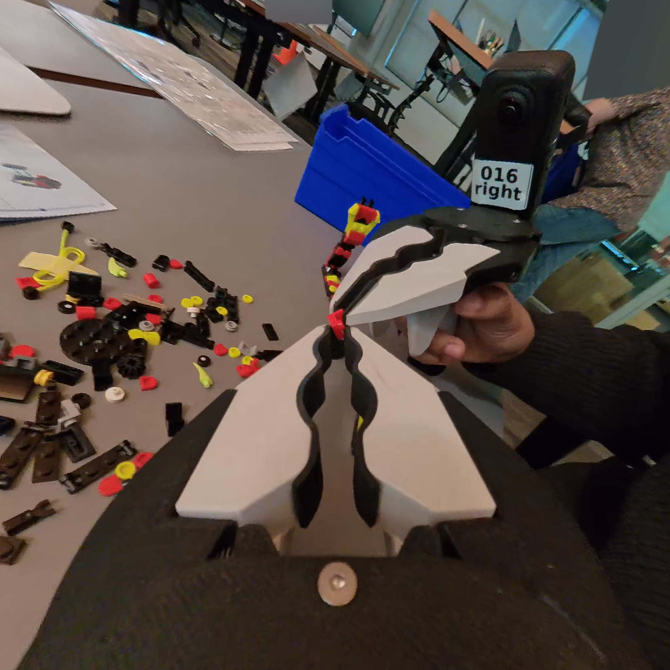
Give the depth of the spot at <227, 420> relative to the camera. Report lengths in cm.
8.4 centimeters.

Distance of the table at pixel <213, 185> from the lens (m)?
0.378 meters.

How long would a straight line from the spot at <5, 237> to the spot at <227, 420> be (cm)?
22.3 centimeters.

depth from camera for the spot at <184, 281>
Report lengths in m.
0.257 meters.

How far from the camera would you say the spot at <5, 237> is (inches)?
8.1 inches.

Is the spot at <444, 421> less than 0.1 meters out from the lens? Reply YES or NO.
YES.

